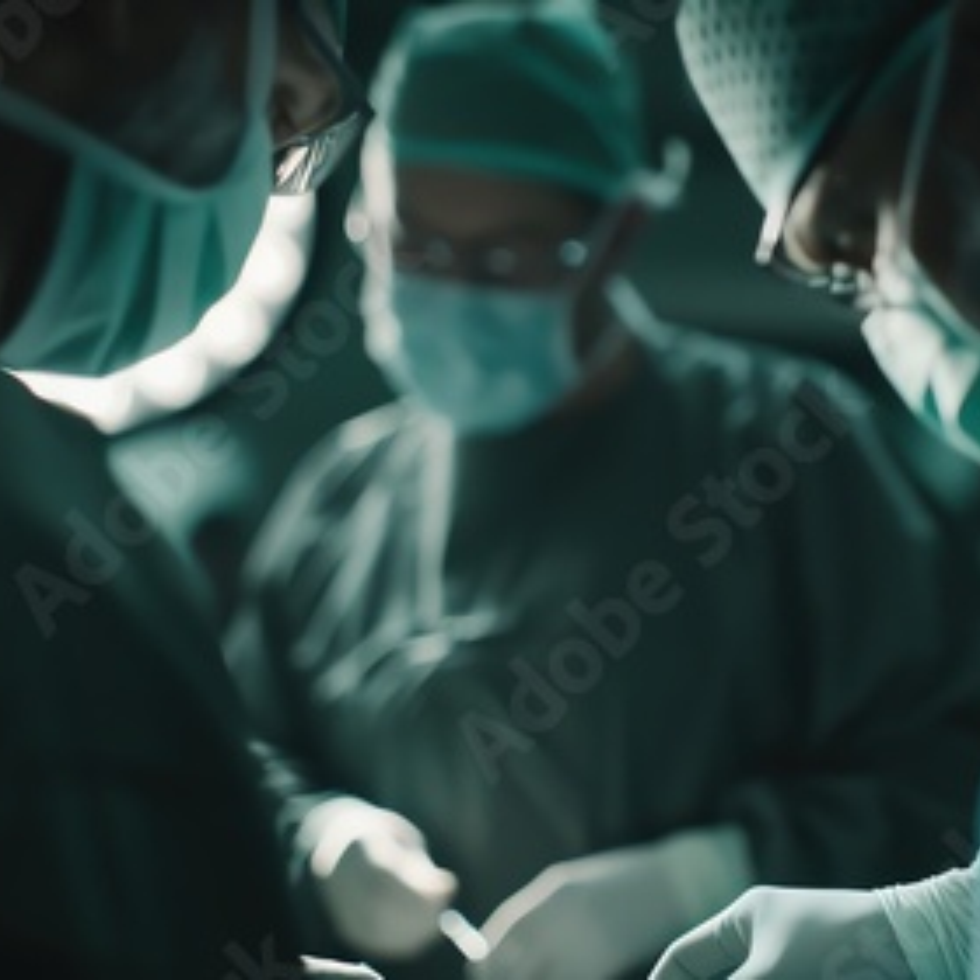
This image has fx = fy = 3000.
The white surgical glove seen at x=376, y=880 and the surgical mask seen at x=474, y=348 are 0.36 metres apart.
